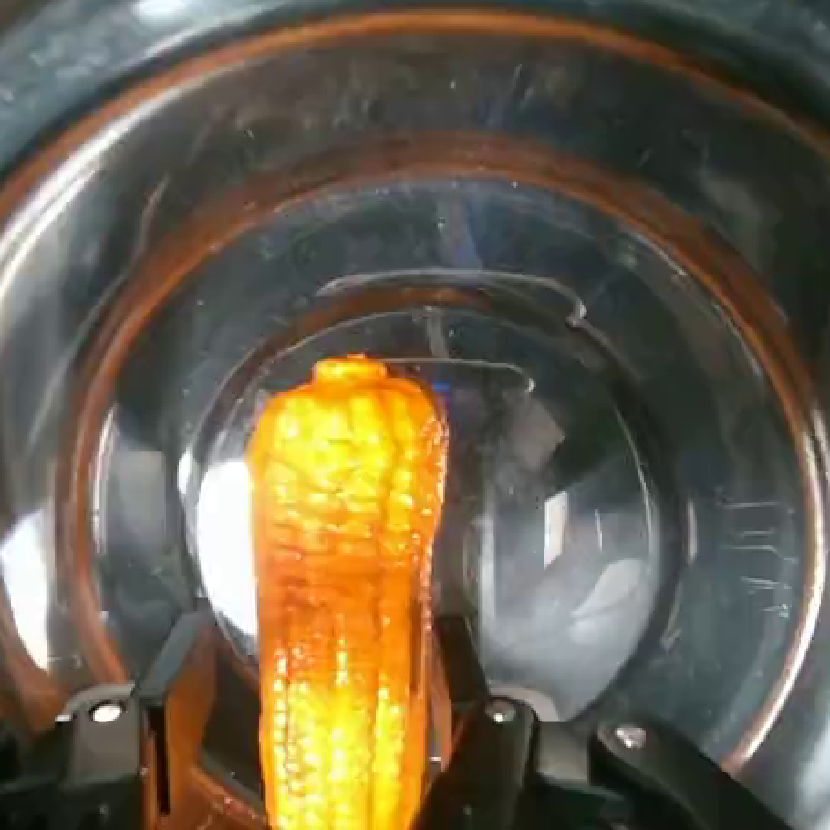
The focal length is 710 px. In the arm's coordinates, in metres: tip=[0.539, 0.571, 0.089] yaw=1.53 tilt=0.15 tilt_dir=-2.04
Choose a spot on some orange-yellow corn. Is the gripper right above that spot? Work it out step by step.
Orange-yellow corn: pixel (343, 573)
Spot straight below the gripper: (324, 642)
Gap right in the image ≈ 0.005 m
Gap up in the image ≈ 0.018 m
Image right, in the arm's axes = (cos(yaw), sin(yaw)) = (cos(1.53), sin(1.53)) = (0.041, 0.999)
Image up, in the arm's axes = (-sin(yaw), cos(yaw)) = (-0.999, 0.041)
Move = gap right · image right + gap up · image up = 0.005 · (0.041, 0.999) + 0.018 · (-0.999, 0.041) = (-0.018, 0.006) m
Target = tip + move = (0.539, 0.571) + (-0.018, 0.006) = (0.521, 0.577) m
Distance to move = √((-0.018)² + 0.006²) = 0.019 m
Lined up (within 0.02 m)? 0.019 < 0.02, so yes
